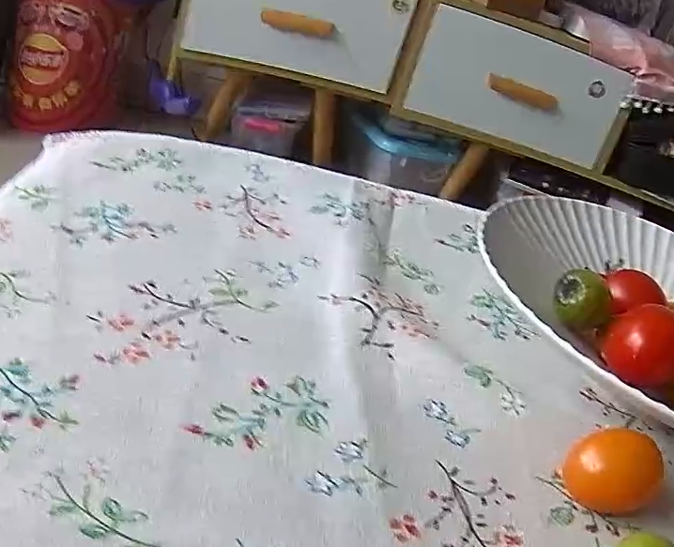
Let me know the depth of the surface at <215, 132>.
approximately 127.8 centimetres
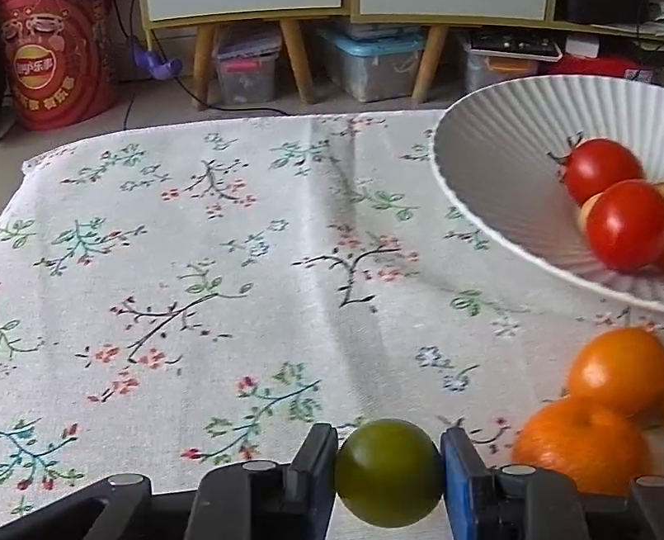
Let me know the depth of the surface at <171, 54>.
approximately 117.9 centimetres
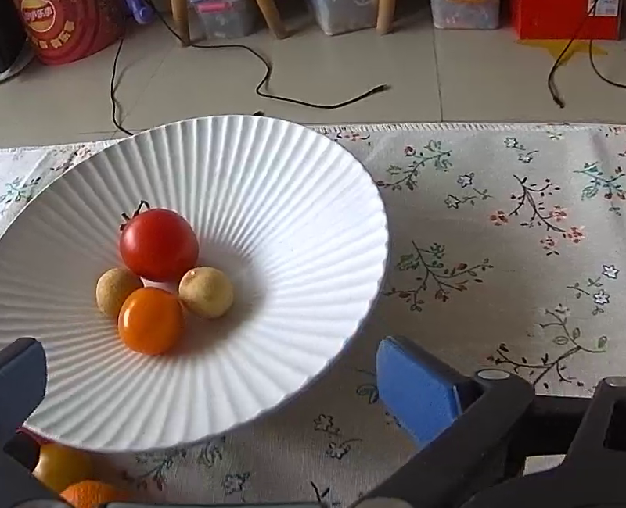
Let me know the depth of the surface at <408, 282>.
approximately 29.8 centimetres
